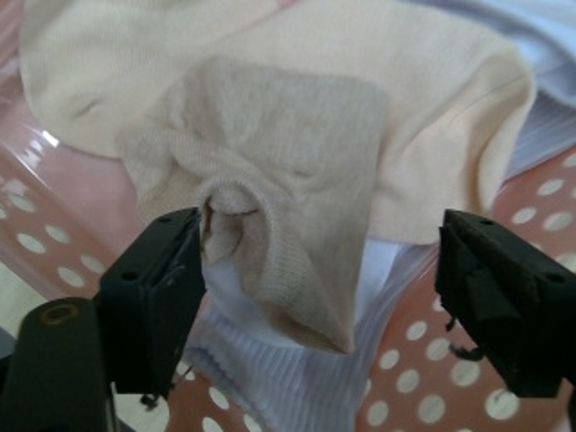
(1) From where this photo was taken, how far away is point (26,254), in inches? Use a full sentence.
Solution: Measured from the camera, point (26,254) is 4.3 inches away.
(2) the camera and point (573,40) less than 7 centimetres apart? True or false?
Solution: False.
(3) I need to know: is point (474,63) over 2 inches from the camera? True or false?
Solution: True.
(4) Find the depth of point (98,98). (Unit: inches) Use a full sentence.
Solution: The camera is separated from point (98,98) by 5.7 inches.
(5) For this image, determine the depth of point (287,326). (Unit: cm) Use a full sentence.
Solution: From where the picture was taken, point (287,326) is about 11.2 centimetres away.
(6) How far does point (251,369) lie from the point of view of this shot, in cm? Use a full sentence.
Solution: Seen from the camera, point (251,369) lies at a depth of 13.8 centimetres.
